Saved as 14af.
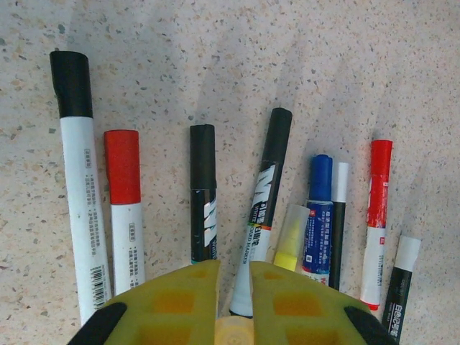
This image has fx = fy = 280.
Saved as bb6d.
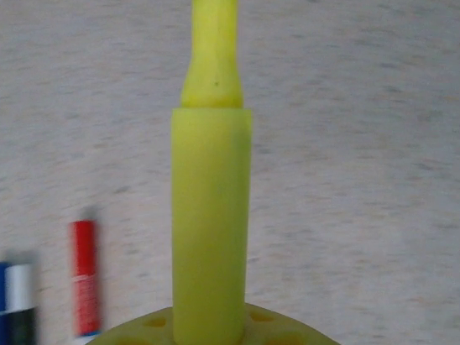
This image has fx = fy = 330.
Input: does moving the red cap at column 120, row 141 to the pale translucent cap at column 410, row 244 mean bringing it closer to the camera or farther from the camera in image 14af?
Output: farther
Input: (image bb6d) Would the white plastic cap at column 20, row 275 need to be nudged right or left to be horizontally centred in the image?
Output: right
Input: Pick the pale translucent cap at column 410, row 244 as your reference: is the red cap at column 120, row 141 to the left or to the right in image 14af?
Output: left
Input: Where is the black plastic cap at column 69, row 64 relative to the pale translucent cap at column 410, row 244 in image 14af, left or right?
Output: left
